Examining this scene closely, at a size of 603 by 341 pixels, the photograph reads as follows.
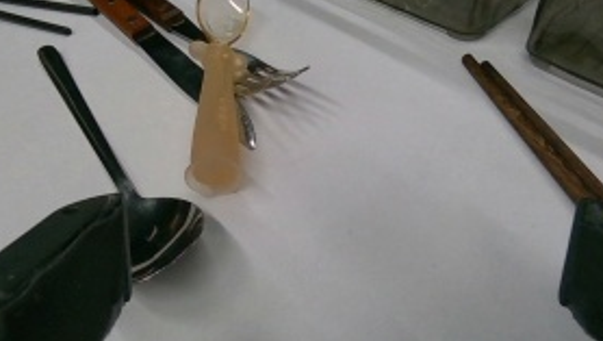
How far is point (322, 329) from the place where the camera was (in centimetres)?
13.8

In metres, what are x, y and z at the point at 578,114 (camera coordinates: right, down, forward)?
(0.107, -0.022, 0.183)

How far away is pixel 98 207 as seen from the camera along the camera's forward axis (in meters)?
0.073

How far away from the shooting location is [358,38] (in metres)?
0.232

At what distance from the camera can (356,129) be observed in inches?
7.53

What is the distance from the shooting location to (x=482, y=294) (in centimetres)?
13.9

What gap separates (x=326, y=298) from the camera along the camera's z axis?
0.144 m

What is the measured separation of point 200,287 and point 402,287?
0.064 m

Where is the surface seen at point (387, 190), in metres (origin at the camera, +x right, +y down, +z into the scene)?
(0.031, 0.007, 0.169)

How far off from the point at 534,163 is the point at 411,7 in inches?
4.12

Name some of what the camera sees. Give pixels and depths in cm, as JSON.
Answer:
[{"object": "fork", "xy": [265, 79], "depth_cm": 21.3}, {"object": "small peach spoon", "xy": [217, 120], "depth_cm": 17.9}, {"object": "dark metal spoon", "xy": [163, 226], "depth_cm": 15.4}]

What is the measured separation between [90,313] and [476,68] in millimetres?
183

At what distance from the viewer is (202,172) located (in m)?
0.168

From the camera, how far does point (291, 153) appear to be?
187 millimetres

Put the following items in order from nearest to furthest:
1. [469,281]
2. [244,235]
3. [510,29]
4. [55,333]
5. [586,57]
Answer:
1. [55,333]
2. [469,281]
3. [244,235]
4. [586,57]
5. [510,29]

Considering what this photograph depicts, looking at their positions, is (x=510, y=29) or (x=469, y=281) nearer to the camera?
(x=469, y=281)

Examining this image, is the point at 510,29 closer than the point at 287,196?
No

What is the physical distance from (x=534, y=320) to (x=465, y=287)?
0.020m
